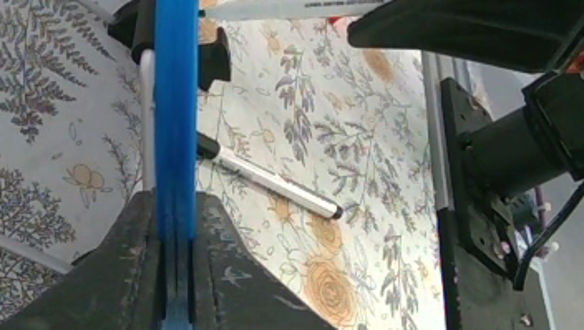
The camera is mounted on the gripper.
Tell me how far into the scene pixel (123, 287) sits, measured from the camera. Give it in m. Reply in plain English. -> Along the camera's viewing axis, pixel (123, 287) is 0.092 m out.
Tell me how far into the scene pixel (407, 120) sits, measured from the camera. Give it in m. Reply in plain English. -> Along the camera's viewing axis, pixel (407, 120) is 0.599 m out.
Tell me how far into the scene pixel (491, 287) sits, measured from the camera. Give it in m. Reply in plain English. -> Along the camera's viewing axis, pixel (491, 287) is 0.555 m out.
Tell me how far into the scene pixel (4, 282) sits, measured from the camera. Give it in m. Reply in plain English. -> Along the camera's viewing axis, pixel (4, 282) is 0.257 m out.
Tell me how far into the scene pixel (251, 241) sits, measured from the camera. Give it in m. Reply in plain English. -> Along the camera's viewing axis, pixel (251, 241) is 0.378 m out.
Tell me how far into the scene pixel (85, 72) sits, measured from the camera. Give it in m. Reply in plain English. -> Along the camera's viewing axis, pixel (85, 72) is 0.341 m out.
